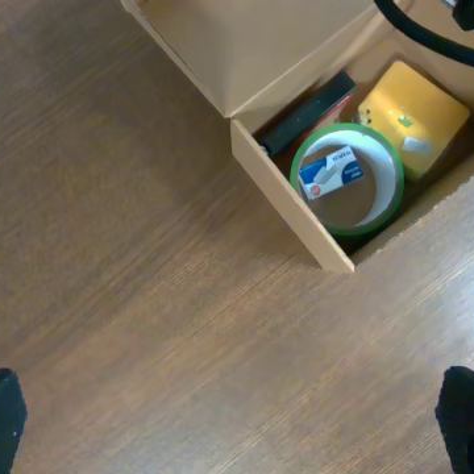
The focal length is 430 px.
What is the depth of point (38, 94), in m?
0.395
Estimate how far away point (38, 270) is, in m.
0.387
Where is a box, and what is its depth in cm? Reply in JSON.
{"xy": [257, 50], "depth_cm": 29.6}
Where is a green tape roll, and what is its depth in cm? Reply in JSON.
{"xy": [339, 136], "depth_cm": 34.2}
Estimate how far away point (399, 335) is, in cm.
38.0
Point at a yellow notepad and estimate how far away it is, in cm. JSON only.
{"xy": [410, 111], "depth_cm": 36.8}
